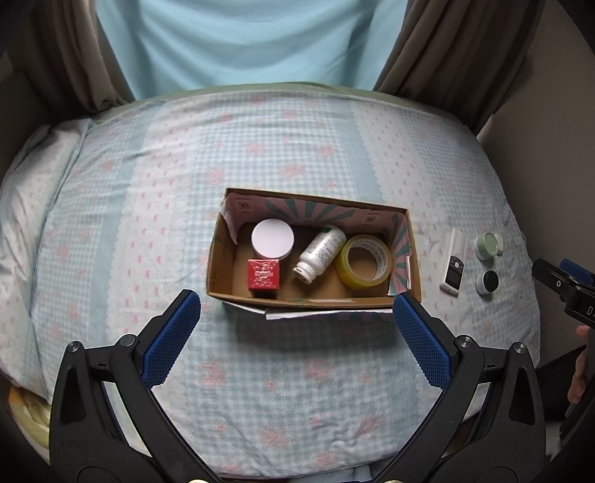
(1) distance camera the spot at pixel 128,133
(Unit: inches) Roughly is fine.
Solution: 20
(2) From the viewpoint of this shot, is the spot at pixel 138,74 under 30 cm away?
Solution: No.
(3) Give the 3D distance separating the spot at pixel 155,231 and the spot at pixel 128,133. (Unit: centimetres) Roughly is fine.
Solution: 38
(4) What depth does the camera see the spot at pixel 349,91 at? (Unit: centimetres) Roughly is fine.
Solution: 67
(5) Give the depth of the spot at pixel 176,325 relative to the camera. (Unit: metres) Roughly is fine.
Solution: 0.08
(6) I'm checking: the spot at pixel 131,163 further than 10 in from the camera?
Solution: Yes.
